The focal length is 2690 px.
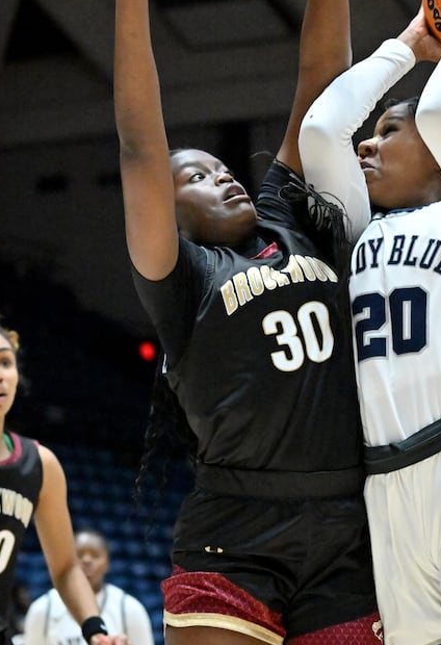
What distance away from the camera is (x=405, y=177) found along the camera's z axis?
6.80m

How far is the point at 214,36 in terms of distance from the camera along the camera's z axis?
3581cm

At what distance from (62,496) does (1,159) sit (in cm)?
3086

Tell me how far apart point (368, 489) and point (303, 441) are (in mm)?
189

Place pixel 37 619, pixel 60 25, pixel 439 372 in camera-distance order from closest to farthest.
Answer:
1. pixel 439 372
2. pixel 37 619
3. pixel 60 25

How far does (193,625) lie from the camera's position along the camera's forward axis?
6003mm

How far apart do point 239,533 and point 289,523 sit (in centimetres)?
12

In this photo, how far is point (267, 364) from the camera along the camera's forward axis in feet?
20.5

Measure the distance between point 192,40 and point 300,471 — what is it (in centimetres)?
3005

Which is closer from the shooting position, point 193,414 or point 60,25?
point 193,414

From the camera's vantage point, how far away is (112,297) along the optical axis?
131 feet

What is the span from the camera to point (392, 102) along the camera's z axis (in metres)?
7.18

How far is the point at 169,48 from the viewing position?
35.8 m

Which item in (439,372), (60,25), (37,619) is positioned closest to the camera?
(439,372)

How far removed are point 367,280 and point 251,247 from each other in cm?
49

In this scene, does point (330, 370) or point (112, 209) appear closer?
point (330, 370)

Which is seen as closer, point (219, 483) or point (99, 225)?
point (219, 483)

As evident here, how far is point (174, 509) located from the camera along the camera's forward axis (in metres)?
33.8

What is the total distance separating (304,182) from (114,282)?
33.1 meters

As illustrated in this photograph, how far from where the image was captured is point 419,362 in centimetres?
603

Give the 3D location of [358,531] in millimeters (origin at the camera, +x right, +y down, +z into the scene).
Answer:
(316, 478, 6176)

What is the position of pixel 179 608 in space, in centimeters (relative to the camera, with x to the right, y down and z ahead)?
(-9, 64, 608)

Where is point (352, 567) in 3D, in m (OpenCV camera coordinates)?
(0.30, 0.56, 6.17)
